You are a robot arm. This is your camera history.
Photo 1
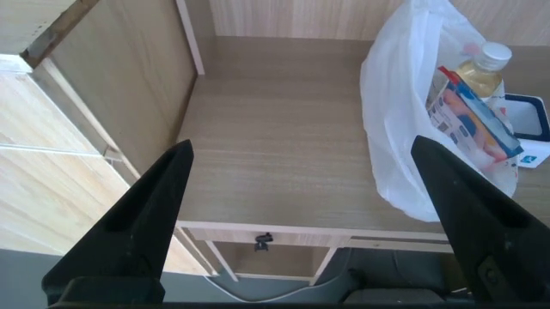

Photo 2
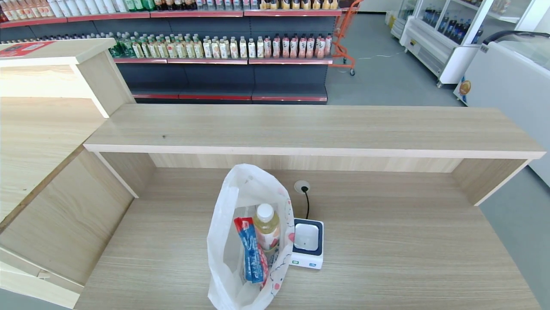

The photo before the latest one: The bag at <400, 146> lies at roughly 39.6 cm from the camera.
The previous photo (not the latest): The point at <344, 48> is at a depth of 65.3 cm.
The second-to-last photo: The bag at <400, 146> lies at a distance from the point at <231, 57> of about 41.5 cm.
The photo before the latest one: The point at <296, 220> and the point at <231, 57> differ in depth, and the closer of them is the point at <296, 220>.
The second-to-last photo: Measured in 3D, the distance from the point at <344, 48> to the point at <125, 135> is 50.2 cm.
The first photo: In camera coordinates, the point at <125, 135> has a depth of 38.8 cm.
